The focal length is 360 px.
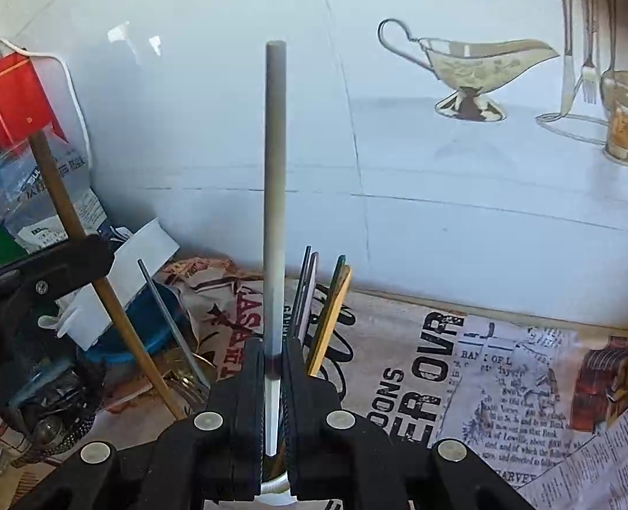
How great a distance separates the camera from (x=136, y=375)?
0.386 m

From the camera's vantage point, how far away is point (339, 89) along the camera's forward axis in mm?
266

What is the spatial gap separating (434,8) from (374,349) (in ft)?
1.122

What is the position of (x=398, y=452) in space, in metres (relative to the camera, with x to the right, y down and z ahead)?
(0.020, 0.043, 0.070)

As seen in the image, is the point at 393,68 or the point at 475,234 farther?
the point at 475,234

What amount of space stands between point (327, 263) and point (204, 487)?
1.140ft

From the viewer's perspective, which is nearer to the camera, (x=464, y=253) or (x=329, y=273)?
(x=464, y=253)

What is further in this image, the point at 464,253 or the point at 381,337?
the point at 381,337

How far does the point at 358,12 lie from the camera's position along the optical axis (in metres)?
0.216

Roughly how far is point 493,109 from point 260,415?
255 mm

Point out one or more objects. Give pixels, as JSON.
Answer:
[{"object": "grey-white chopstick", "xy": [276, 157]}]

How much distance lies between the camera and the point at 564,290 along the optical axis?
301 mm

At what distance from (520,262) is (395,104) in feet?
0.614

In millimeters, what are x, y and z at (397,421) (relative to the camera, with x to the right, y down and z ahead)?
(88, 166, 329)

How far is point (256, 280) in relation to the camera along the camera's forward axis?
427mm

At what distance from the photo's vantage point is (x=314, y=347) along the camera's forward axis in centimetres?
24.2

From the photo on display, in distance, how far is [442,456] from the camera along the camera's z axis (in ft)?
0.226

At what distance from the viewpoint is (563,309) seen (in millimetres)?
315
